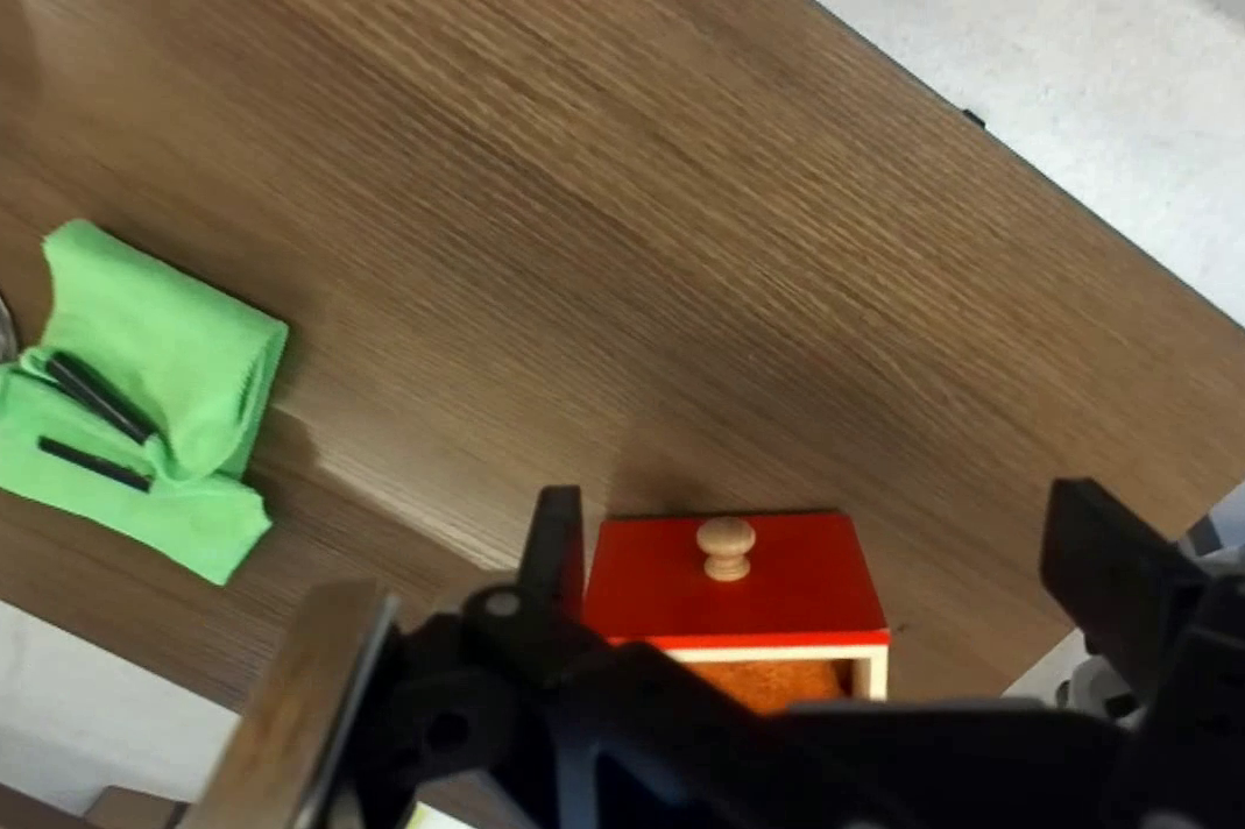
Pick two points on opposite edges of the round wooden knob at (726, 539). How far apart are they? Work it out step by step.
Actual size: about 2.6 cm
Edge pixels: (726, 517), (726, 580)
Size in the image = 580 - 517 = 63 px
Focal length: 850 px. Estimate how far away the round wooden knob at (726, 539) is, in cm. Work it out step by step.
Depth = focal length * actual size / size in the image = 850 * 2.6 / 63 = 35.1 cm
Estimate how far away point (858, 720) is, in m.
0.095
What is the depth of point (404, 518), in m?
0.411
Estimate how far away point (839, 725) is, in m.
0.093
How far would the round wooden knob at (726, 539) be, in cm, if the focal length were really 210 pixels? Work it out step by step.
Depth = focal length * actual size / size in the image = 210 * 2.6 / 63 = 8.7 cm
